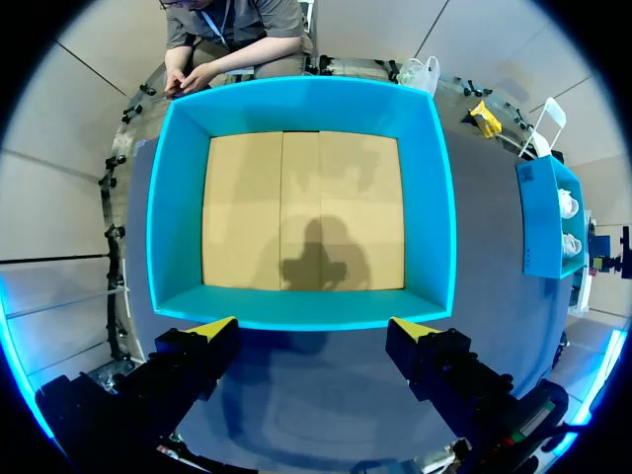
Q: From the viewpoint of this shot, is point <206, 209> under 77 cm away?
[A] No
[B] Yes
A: [B]
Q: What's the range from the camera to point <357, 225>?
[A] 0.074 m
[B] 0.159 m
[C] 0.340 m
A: [C]
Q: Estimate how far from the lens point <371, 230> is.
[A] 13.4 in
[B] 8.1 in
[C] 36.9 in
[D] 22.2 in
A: [A]
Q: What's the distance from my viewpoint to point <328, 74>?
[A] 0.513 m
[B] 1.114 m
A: [B]
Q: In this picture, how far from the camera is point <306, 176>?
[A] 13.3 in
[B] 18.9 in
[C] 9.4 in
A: [A]
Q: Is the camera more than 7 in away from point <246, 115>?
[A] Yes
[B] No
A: [A]
